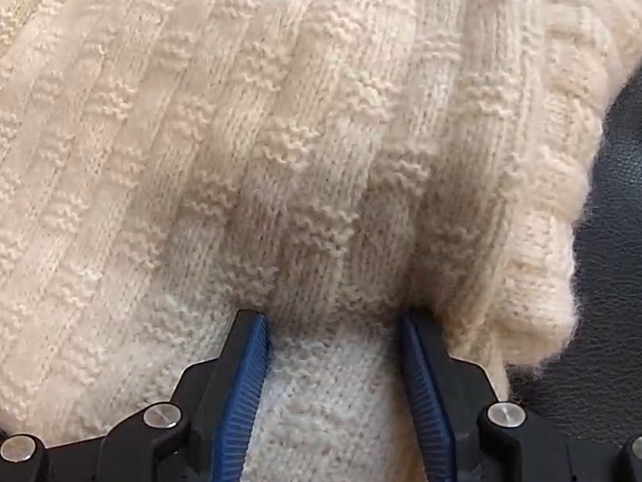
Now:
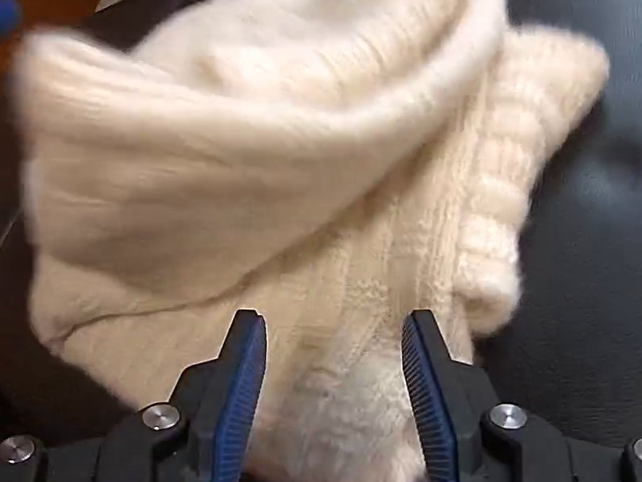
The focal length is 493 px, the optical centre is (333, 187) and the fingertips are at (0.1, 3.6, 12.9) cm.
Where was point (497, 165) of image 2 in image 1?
[561, 131]
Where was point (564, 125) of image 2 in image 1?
[629, 76]
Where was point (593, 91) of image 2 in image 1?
out of view
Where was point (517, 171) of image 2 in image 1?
[585, 140]
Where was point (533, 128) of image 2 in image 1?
[604, 82]
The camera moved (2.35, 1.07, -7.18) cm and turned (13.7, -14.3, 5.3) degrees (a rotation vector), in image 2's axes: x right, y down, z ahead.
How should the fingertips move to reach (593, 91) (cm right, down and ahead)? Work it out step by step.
In image 1: out of view, so can't triangulate
Estimated depth ≈ 17.9 cm
Right of the camera ≈ 10.7 cm
Down from the camera ≈ -4.0 cm
From the fingertips = (right, down, depth) − fingertips = (10.7, -4.0, 17.9) − (0.1, 3.6, 12.9) = (10.6, -7.6, 5.0) cm
Would the fingertips close on that exact spot? no
